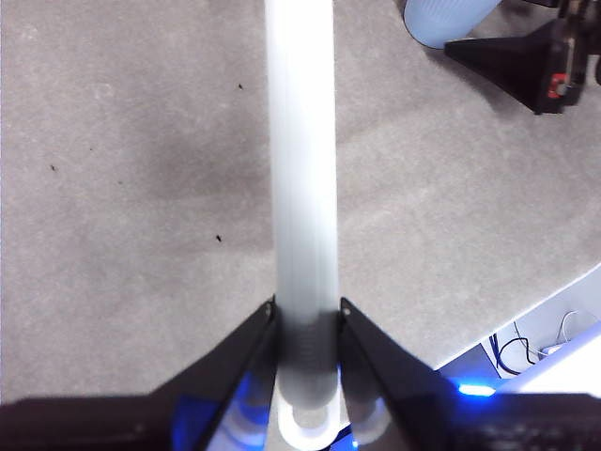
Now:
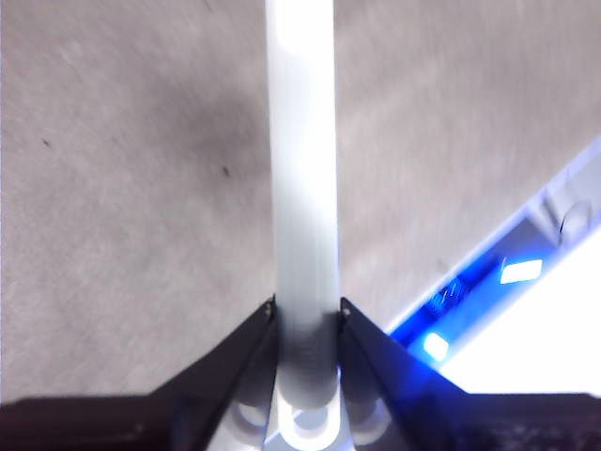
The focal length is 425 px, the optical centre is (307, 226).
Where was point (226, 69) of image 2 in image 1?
[243, 147]
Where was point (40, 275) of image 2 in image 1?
[5, 295]
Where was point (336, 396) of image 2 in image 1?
moved
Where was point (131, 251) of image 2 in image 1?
[105, 292]
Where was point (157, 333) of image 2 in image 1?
[105, 381]
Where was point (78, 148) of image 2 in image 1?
[83, 181]
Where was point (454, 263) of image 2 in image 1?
hidden
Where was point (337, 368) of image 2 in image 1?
moved
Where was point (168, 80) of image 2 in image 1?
[187, 142]
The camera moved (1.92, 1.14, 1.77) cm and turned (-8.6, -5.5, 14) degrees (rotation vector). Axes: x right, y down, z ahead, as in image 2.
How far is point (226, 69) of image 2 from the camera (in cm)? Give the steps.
Match in image 1: (243, 147)
Lens distortion: small
With the camera's turn undone = (243, 147) rotated by (8.6, 5.5, -14) degrees = (257, 94)
Disparity in x = 257 - 226 = 31 px
Pixels from centre = 257 - 307 = -50 px
Depth = (focal length * move right - pixels from centre * move ahead) / disparity = (425 * 1.92 - (-50) * 1.77) / 31 = (816 - (-88.5)) / 31 = 904.5 / 31 = 29.2 cm
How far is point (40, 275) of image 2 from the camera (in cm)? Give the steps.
Match in image 1: (5, 295)
Lens distortion: small
With the camera's turn undone = (5, 295) rotated by (8.6, 5.5, -14) degrees = (84, 289)
Disparity in x = 84 - 40 = 44 px
Pixels from centre = 84 - 307 = -223 px
Depth = (focal length * move right - pixels from centre * move ahead) / disparity = (425 * 1.92 - (-223) * 1.77) / 44 = (816 - (-394.71)) / 44 = 1210.71 / 44 = 27.5 cm
